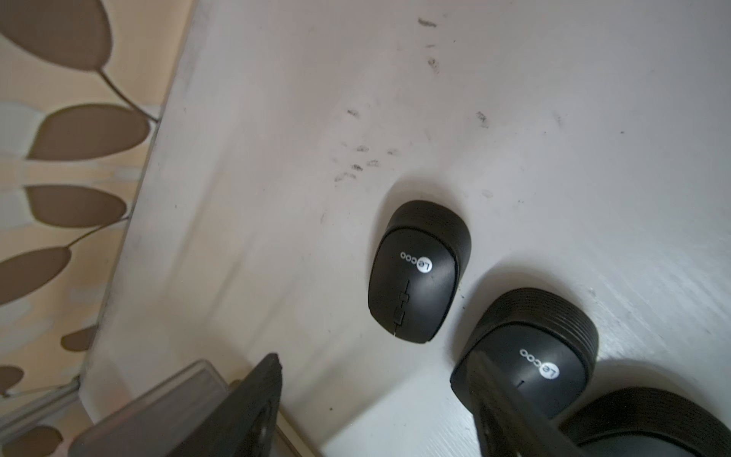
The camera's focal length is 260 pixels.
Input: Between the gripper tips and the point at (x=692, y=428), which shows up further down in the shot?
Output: the point at (x=692, y=428)
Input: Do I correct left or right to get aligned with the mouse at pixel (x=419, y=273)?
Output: right
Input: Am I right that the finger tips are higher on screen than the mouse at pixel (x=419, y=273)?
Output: no
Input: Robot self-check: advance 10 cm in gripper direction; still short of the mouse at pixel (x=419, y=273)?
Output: no
